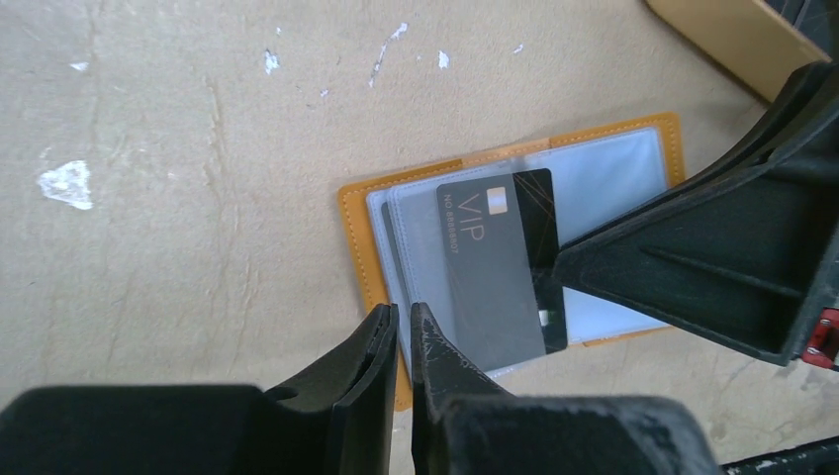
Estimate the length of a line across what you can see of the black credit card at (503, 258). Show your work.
Actual span ≈ 8.4 cm
Endpoints: (492, 177), (518, 362)
Span in pixels = √((518 − 492)² + (362 − 177)²) = 187 px
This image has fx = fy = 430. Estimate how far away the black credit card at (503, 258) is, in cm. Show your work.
Depth = focal length × actual span ÷ span in pixels = 430 × 8.4 ÷ 187 = 19.3 cm
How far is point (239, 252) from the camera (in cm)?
17.0
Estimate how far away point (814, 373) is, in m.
0.278
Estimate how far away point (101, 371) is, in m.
0.161
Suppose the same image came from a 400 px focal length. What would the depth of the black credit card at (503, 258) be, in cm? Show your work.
Depth = focal length × actual span ÷ span in pixels = 400 × 8.4 ÷ 187 = 18.0 cm
